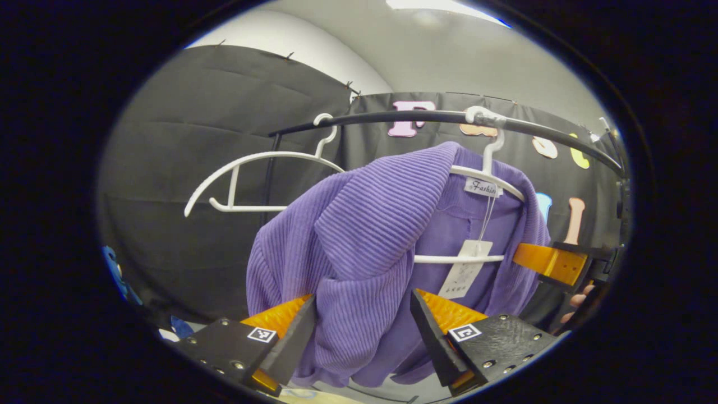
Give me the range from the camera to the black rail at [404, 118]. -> 21.5 centimeters
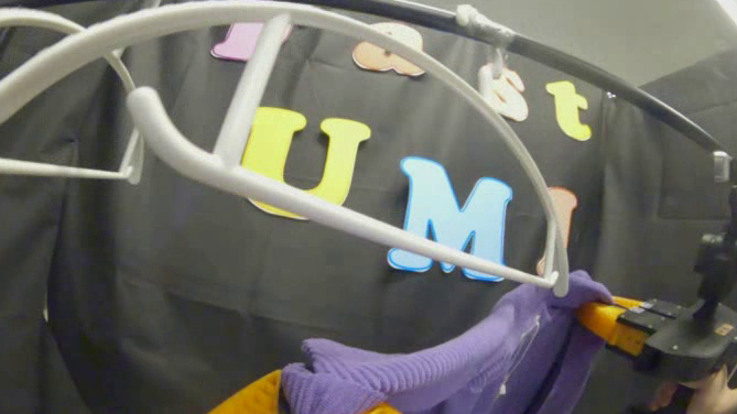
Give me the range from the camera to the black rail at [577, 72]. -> 24.5 centimeters
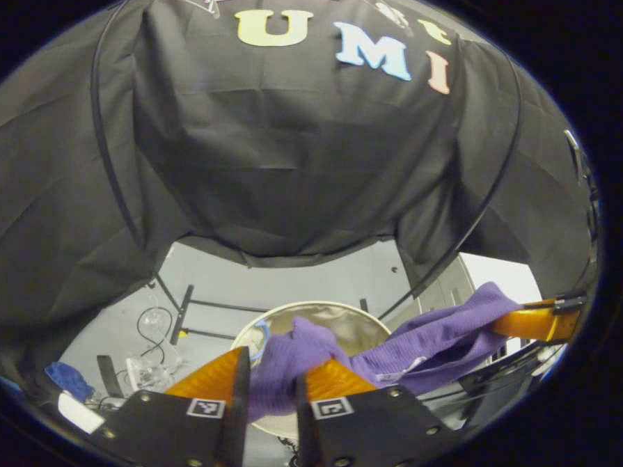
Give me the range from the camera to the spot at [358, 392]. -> 7.2 centimeters
